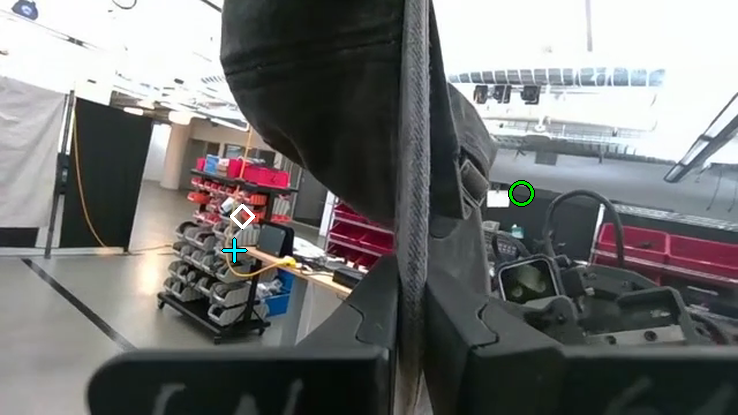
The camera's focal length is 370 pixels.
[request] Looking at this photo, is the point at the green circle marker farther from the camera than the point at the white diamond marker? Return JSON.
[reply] {"result": true}
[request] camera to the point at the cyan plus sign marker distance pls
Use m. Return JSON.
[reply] {"result_m": 2.76}
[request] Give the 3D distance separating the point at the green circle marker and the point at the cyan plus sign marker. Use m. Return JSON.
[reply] {"result_m": 3.70}
